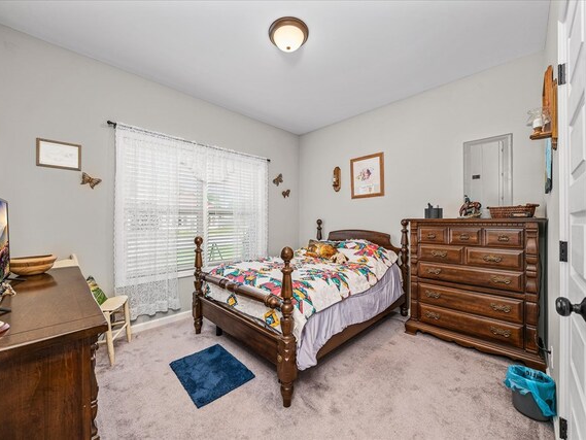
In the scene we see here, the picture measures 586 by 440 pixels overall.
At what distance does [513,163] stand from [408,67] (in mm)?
1476

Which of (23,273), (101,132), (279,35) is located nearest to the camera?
(23,273)

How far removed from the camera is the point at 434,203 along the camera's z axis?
125 inches

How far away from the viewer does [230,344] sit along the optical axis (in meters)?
2.58

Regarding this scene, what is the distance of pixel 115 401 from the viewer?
181 cm

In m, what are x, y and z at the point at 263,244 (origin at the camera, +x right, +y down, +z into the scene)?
(-0.48, 0.39, 4.09)

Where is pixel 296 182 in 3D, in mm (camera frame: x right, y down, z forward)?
(53, -682, 4746)

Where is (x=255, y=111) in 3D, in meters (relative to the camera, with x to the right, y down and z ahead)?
(-0.55, -1.60, 3.81)

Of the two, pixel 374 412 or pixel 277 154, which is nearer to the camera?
pixel 374 412

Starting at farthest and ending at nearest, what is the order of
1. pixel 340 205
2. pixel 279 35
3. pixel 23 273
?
1. pixel 340 205
2. pixel 279 35
3. pixel 23 273

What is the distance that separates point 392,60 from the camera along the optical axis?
263 cm

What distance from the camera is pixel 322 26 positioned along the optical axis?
2.16 meters

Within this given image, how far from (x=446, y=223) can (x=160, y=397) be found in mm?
2902

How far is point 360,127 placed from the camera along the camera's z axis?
154 inches

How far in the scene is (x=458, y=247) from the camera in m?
2.54

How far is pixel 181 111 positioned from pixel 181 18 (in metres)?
1.30

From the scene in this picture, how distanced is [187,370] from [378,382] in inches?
61.4

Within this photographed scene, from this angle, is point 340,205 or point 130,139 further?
point 340,205

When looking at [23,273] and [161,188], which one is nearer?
[23,273]

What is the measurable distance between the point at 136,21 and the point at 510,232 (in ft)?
12.0

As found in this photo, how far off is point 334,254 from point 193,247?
1.83m

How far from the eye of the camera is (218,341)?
265 centimetres

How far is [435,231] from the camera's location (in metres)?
2.70
